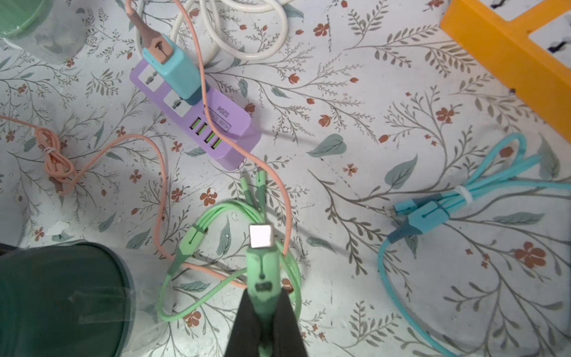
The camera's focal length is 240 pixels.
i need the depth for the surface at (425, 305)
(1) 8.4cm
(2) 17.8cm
(2)
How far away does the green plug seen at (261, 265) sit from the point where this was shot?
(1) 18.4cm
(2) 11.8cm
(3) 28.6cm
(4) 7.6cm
(4)
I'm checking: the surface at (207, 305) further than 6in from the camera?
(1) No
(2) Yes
(2)
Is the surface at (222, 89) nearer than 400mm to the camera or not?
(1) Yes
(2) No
(1)
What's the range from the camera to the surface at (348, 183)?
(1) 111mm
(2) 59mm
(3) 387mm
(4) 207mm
(4)
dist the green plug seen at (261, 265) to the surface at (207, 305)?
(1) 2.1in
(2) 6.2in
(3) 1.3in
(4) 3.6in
(2)
